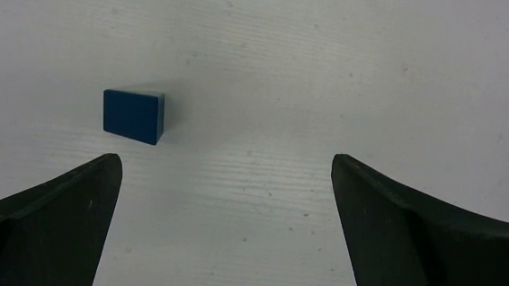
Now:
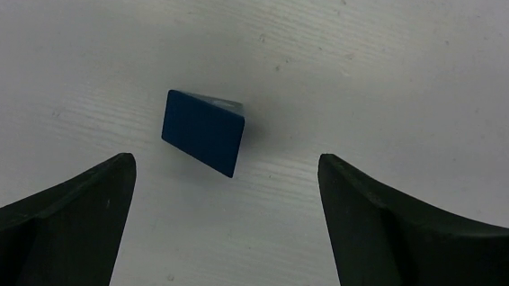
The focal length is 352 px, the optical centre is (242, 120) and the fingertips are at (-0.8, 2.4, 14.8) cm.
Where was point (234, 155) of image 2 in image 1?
[155, 125]
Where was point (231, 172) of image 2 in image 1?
[154, 140]
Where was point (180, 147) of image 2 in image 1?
[118, 133]
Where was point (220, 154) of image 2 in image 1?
[146, 128]
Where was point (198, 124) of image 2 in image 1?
[129, 111]
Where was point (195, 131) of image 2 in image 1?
[128, 117]
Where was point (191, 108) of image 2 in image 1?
[123, 100]
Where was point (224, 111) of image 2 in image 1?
[147, 96]
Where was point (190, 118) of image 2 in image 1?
[123, 108]
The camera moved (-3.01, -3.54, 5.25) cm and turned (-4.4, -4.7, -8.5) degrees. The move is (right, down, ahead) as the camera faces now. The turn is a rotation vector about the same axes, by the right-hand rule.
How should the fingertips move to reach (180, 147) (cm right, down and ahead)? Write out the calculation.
Match in image 1: (118, 133)
Lens distortion: small
With the camera's turn undone = (118, 133) rotated by (4.4, 4.7, 8.5) degrees = (151, 90)
Disparity in y = 90 − 147 = -57 px
Pixels from centre = 90 − 120 = -30 px
Depth = (focal length × move down − pixels from centre × move ahead) ÷ disparity = (352 × (-3.54) − (-30) × 5.25) ÷ (-57) = (-1246.08 − (-157.5)) ÷ (-57) = -1088.58 ÷ (-57) = 19.1 cm
Right of the camera = (x − centre x) × depth ÷ focal length = (180 − 242) × 19.1 ÷ 352 = -3.4 cm
Down from the camera = (y − centre y) × depth ÷ focal length = (147 − 120) × 19.1 ÷ 352 = 1.5 cm
From the fingertips = (right, down, depth) − fingertips = (-3.4, 1.5, 19.1) − (-0.8, 2.4, 14.8) = (-2.6, -0.9, 4.3) cm
Is that point where the fingertips would close? no
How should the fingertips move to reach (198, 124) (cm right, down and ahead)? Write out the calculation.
Match in image 1: (129, 111)
Lens distortion: small
With the camera's turn undone = (129, 111) rotated by (4.4, 4.7, 8.5) degrees = (164, 70)
Disparity in y = 70 − 124 = -54 px
Pixels from centre = 70 − 120 = -50 px
Depth = (focal length × move down − pixels from centre × move ahead) ÷ disparity = (352 × (-3.54) − (-50) × 5.25) ÷ (-54) = (-1246.08 − (-262.5)) ÷ (-54) = -983.58 ÷ (-54) = 18.2 cm
Right of the camera = (x − centre x) × depth ÷ focal length = (198 − 242) × 18.2 ÷ 352 = -2.3 cm
Down from the camera = (y − centre y) × depth ÷ focal length = (124 − 120) × 18.2 ÷ 352 = 0.2 cm
From the fingertips = (right, down, depth) − fingertips = (-2.3, 0.2, 18.2) − (-0.8, 2.4, 14.8) = (-1.5, -2.2, 3.4) cm
Is that point where the fingertips would close? no
